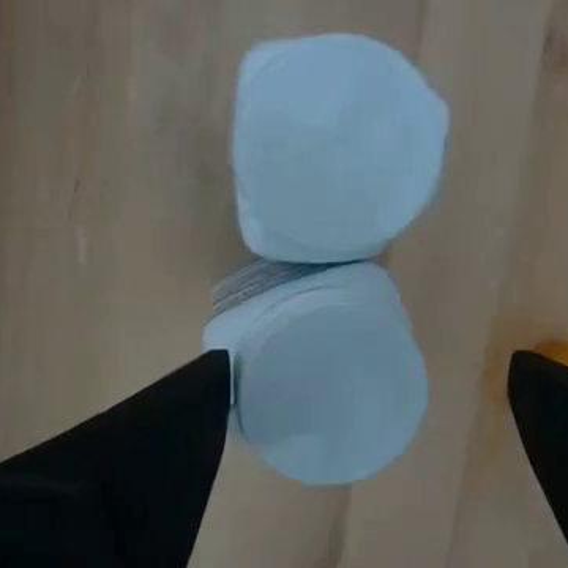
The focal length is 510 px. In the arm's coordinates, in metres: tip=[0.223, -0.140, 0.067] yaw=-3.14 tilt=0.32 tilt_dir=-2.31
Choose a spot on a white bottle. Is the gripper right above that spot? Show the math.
White bottle: pixel (343, 115)
Where the gripper would land: (377, 378)
Offset right in the picture ≈ -0.010 m
Offset up in the picture ≈ 0.052 m
Picture right, in the arm's axes = (cos(yaw), sin(yaw)) = (cos(-3.14), sin(-3.14)) = (-1.000, -0.002)
Picture up, in the arm's axes = (-sin(yaw), cos(yaw)) = (0.002, -1.000)
Move = offset right × picture right + offset up × picture up = -0.010 × (-1.000, -0.002) + 0.052 × (0.002, -1.000) = (0.010, -0.052) m
New position = tip + move = (0.223, -0.140) + (0.010, -0.052) = (0.233, -0.192) m
Length of the move = √(0.010² + (-0.052)²) = 0.053 m
Lined up (within 0.02 m)? 0.053 ≥ 0.02, so no
